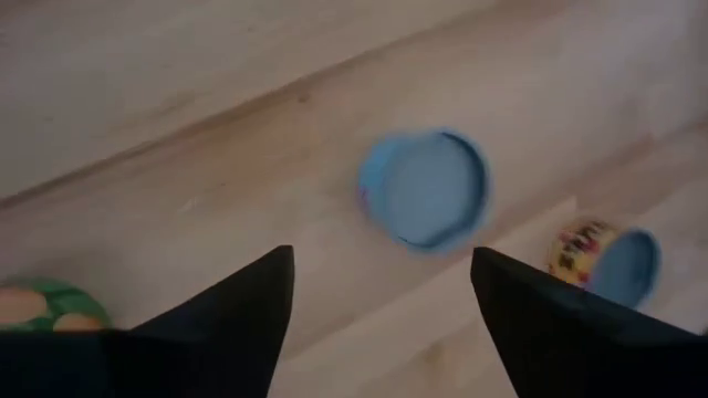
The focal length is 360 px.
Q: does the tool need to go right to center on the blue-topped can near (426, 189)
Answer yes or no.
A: Yes.
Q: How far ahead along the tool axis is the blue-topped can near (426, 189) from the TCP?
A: 11.1cm.
